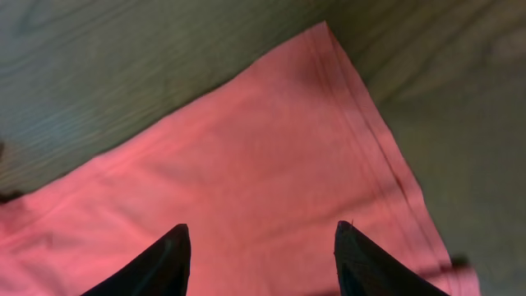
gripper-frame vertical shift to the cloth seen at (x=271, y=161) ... Down: 37 mm
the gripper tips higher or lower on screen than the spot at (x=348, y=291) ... Higher
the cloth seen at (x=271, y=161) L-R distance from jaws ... Right: 9 mm
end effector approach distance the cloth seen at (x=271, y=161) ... 134 mm
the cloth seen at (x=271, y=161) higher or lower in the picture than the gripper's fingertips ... Higher
